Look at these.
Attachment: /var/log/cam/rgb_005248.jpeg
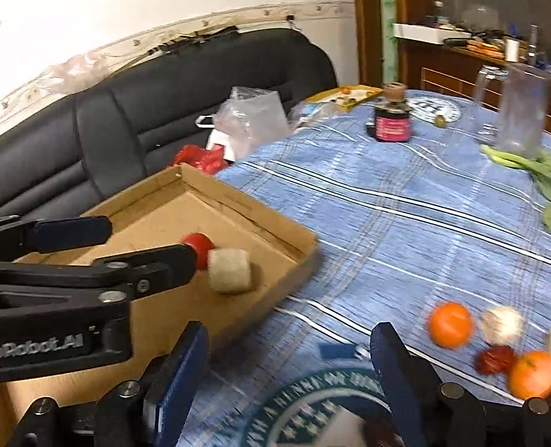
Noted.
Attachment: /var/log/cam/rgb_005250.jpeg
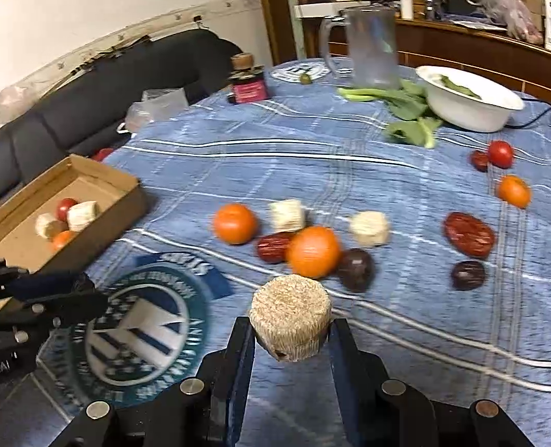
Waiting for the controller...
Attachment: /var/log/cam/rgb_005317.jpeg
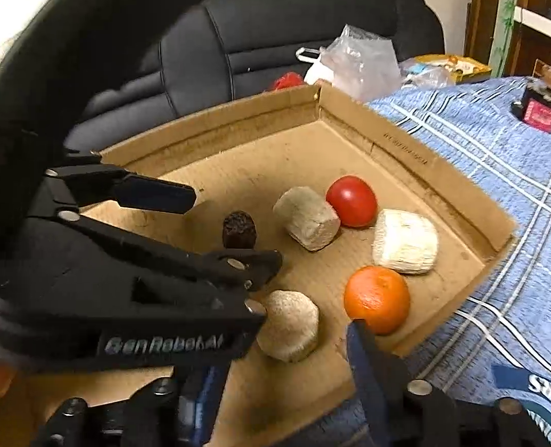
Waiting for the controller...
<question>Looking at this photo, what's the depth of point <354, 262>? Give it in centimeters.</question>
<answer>17.5</answer>
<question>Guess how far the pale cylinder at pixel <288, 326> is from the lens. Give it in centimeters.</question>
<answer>12.9</answer>
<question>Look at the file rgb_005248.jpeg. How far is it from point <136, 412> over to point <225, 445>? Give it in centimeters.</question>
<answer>12.2</answer>
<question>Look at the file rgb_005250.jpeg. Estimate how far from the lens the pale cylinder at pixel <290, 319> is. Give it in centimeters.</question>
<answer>10.6</answer>
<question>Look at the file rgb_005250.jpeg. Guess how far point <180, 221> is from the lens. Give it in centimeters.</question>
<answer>27.8</answer>
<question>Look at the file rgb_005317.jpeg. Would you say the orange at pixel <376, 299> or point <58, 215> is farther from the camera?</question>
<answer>orange at pixel <376, 299></answer>
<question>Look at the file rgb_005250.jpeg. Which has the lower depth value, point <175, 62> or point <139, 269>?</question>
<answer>point <139, 269></answer>
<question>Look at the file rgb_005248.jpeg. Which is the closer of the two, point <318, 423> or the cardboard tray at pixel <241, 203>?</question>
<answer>point <318, 423></answer>
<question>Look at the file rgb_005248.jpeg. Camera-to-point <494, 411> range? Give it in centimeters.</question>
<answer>5.8</answer>
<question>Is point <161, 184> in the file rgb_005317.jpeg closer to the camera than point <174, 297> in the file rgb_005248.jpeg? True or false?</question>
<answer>True.</answer>
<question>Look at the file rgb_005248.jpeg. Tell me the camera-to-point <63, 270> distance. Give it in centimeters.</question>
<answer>8.5</answer>
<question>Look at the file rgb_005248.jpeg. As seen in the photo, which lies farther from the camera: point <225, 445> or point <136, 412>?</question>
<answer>point <225, 445></answer>
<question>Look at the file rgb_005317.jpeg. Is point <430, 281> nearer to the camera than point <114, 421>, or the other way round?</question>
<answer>point <114, 421></answer>
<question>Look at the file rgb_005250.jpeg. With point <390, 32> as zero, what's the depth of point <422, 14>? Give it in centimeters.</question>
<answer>44.0</answer>
